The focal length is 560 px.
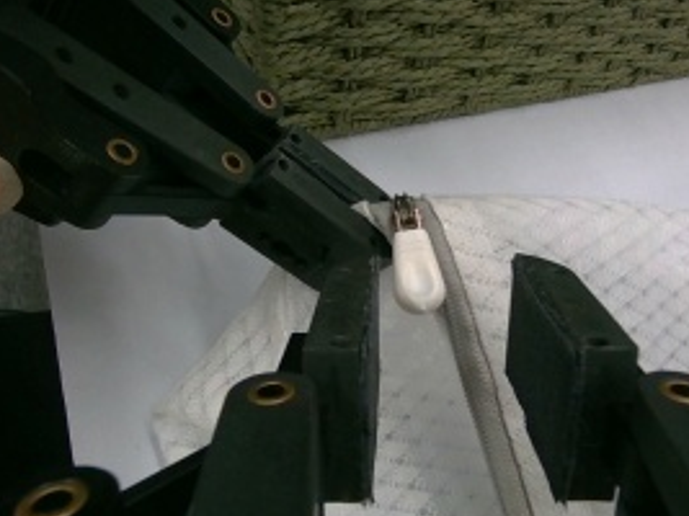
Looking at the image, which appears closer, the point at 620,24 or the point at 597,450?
the point at 597,450

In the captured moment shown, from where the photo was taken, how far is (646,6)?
22.5 centimetres

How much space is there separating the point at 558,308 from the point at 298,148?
0.073 meters

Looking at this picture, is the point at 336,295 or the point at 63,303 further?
the point at 63,303

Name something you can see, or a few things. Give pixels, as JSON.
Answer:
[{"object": "zipper track", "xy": [486, 396]}]

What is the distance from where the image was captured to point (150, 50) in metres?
0.123

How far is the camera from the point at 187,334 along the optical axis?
17.3cm

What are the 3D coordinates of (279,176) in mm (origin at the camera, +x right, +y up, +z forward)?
(-13, 17, 118)

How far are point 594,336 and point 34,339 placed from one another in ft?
0.880

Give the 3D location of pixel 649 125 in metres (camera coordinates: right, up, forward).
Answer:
(0.143, 0.063, 0.251)

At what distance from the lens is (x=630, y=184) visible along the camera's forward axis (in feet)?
0.744

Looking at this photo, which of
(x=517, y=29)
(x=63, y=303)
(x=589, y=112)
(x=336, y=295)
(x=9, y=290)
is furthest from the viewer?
(x=9, y=290)

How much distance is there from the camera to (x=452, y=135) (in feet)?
0.767

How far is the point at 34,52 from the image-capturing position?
9.7cm

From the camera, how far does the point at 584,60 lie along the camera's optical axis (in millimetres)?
238

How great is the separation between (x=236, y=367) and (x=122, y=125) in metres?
0.083

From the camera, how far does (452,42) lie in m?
0.205

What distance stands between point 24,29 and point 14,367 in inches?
7.85
